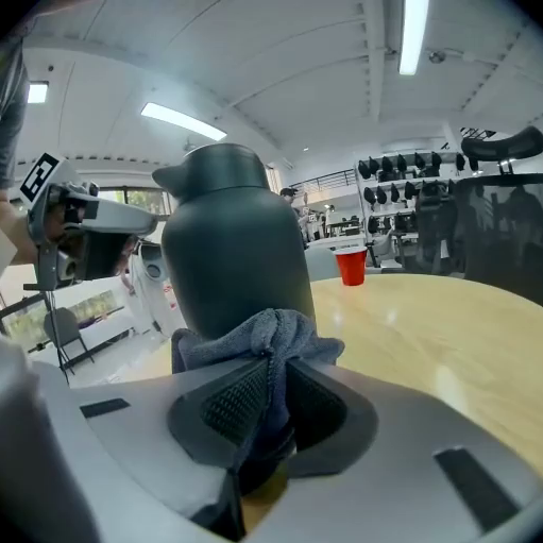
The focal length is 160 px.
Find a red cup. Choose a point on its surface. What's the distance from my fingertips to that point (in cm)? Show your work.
Where the fingertips would meet: at (267, 352), depth ≈ 10.7 cm
Red cup: at (352, 264), depth ≈ 31.3 cm
Forward = object depth - fingertip depth = 31.3 - 10.7 = 20.6 cm
Right of the fingertips ≈ 15.9 cm
Down from the fingertips ≈ -7.9 cm
Distance = √(forward² + right² + down²) = √(20.6² + 15.9² + (-7.9)²) = 27.2 cm
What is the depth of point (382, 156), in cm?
180.2
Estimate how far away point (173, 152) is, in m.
2.269
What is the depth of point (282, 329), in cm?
10.0
